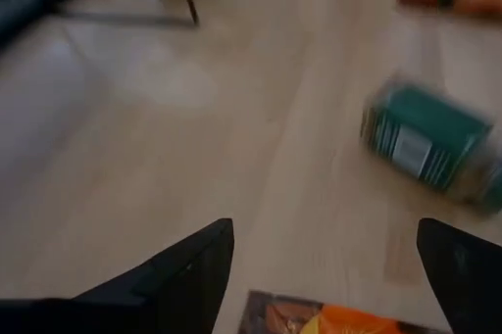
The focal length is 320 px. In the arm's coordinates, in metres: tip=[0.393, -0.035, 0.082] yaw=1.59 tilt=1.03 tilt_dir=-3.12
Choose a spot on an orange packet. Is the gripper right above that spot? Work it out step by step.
Orange packet: pixel (345, 328)
Spot straight below the gripper: (319, 306)
Gap right in the image ≈ 0.013 m
Gap up in the image ≈ -0.012 m
Image right, in the arm's axes = (cos(yaw), sin(yaw)) = (cos(1.59), sin(1.59)) = (-0.019, 1.000)
Image up, in the arm's axes = (-sin(yaw), cos(yaw)) = (-1.000, -0.019)
Move = gap right × image right + gap up × image up = 0.013 × (-0.019, 1.000) + (-0.012) × (-1.000, -0.019) = (0.012, 0.013) m
Goal = tip + move = (0.393, -0.035) + (0.012, 0.013) = (0.405, -0.022) m
Distance to move = √(0.012² + 0.013²) = 0.018 m
Lined up (within 0.02 m)? 0.018 < 0.02, so yes
